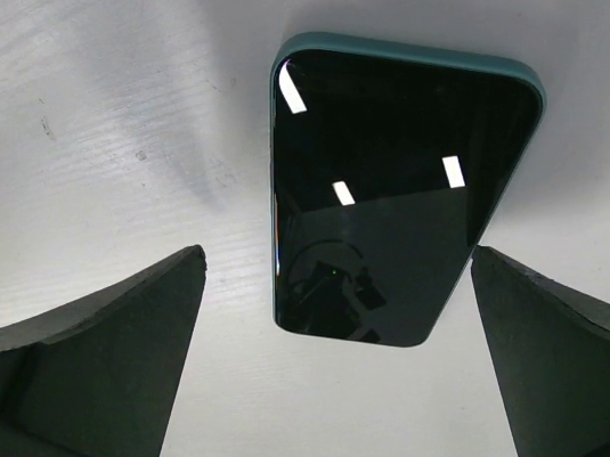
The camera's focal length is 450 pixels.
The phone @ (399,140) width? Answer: About 7.1 cm, judging by the image.
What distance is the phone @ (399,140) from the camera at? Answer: About 12.6 cm.
